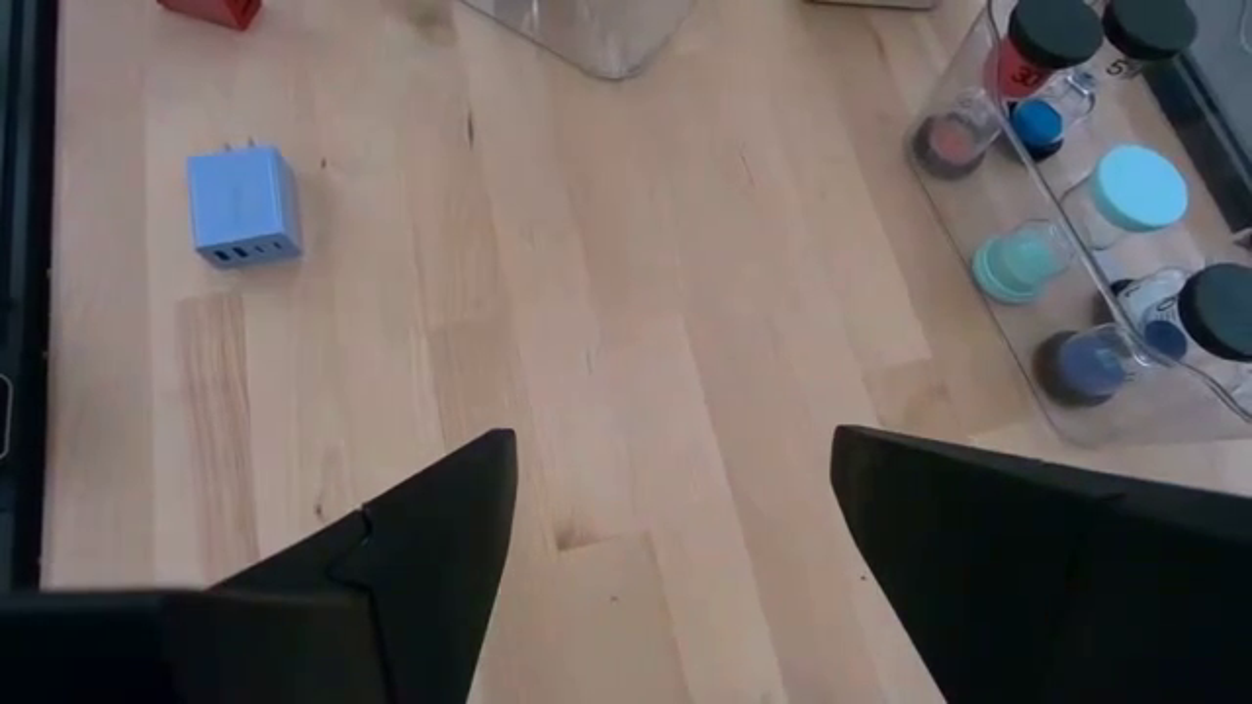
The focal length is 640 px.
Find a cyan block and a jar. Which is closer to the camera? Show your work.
Cyan block: at (241, 178), depth ≈ 33.2 cm
Jar: at (1127, 202), depth ≈ 29.6 cm
Depths: 29.6 < 33.2
Closer: jar
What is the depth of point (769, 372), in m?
0.359
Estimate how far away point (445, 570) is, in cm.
7.4
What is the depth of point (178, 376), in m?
0.328
